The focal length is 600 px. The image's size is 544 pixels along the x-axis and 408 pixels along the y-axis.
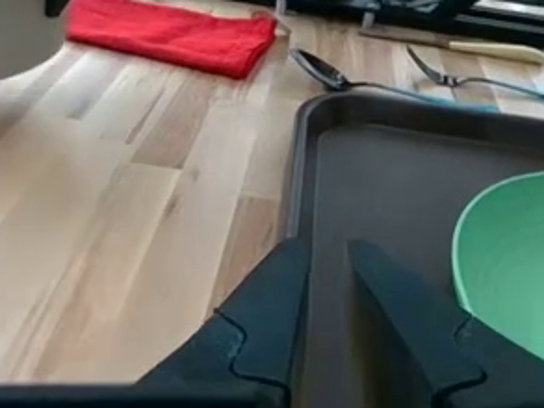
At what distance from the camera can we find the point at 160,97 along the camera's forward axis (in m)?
0.521

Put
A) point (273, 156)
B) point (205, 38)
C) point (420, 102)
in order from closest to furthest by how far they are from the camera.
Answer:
point (273, 156)
point (420, 102)
point (205, 38)

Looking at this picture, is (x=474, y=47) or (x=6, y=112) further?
(x=474, y=47)

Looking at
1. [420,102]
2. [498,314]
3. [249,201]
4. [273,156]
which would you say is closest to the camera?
[498,314]

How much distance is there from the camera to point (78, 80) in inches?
20.80

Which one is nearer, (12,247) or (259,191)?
(12,247)

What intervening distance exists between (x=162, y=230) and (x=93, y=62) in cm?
25.6

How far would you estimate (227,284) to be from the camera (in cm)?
34.7

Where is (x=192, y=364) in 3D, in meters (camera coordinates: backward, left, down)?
(-0.065, 0.008, 0.017)

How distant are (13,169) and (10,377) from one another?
17.4 centimetres

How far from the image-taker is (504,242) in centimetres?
37.4

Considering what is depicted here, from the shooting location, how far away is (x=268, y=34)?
25.16 inches

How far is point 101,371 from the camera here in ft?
0.952

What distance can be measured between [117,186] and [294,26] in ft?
1.223

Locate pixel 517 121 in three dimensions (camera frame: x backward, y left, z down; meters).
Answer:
(-0.520, -0.215, -0.073)

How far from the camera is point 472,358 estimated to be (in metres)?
0.065

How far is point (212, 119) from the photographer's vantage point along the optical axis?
49.8cm

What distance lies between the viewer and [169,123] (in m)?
0.487

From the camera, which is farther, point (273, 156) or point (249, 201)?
point (273, 156)

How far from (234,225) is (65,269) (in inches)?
4.20

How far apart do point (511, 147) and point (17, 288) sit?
1.334 feet

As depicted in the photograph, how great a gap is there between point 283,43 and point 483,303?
0.413 m

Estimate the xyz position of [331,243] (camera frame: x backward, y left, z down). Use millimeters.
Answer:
(-384, -38, 25)
